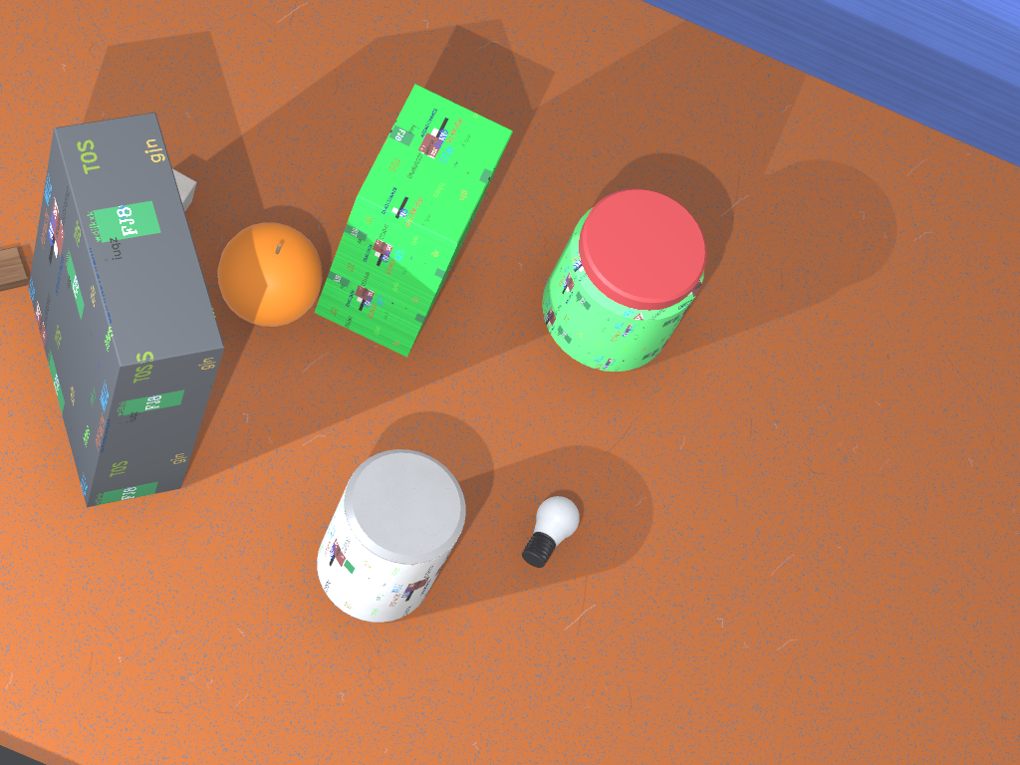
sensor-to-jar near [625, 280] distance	1.8 meters
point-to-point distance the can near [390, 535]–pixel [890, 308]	0.5 meters
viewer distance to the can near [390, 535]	1.7 meters
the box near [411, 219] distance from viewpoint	1.7 meters
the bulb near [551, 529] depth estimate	1.8 meters
